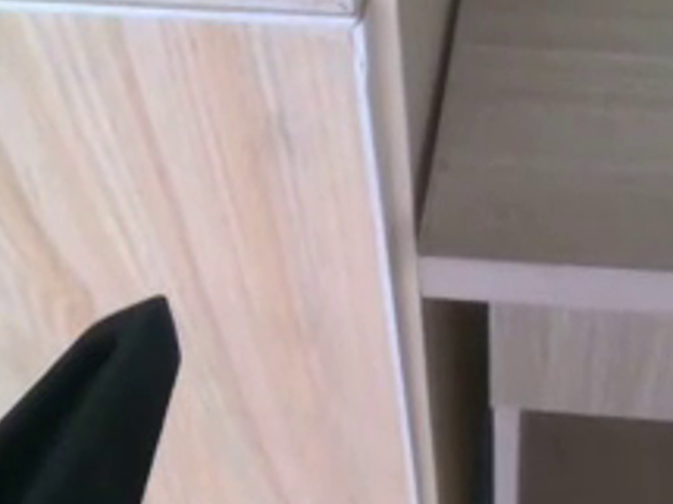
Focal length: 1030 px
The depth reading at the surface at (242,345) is 52.6 centimeters.
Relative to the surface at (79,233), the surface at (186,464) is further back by 17.1 centimeters.
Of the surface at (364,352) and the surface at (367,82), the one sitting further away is the surface at (364,352).
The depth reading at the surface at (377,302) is 47.7 centimeters.
